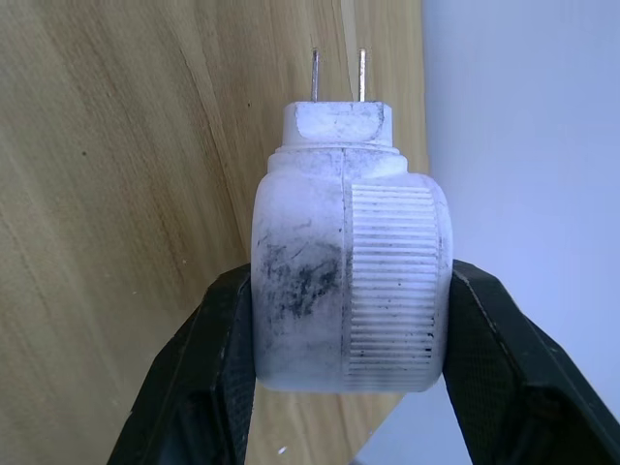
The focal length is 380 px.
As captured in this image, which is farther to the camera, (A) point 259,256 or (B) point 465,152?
(B) point 465,152

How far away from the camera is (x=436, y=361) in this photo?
0.078m

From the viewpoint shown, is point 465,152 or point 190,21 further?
point 465,152

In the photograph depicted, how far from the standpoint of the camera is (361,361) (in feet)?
0.253

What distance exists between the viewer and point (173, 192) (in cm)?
10.5

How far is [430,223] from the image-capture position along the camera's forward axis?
0.257ft

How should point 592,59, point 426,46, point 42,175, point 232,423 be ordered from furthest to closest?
point 426,46, point 592,59, point 42,175, point 232,423

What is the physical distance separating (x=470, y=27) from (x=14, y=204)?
0.192m

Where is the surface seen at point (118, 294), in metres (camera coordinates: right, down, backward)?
(-0.051, 0.016, -0.101)

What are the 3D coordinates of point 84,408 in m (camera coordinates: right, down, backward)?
(-0.061, 0.047, -0.101)

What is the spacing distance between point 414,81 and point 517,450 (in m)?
0.149

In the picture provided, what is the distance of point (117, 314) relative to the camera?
0.101 metres

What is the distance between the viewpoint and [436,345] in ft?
0.255

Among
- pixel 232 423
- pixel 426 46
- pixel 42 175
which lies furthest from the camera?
pixel 426 46

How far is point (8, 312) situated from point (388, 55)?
15.3 cm

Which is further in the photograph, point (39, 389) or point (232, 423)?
point (39, 389)

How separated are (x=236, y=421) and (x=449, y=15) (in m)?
0.195

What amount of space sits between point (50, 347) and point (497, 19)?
0.207 metres

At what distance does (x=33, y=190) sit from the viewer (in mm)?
83

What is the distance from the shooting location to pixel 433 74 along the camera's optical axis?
194mm

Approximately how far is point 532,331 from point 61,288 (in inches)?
4.03

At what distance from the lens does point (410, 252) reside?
0.076 m

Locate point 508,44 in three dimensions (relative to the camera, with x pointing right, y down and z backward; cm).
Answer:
(8.9, -8.6, -16.8)
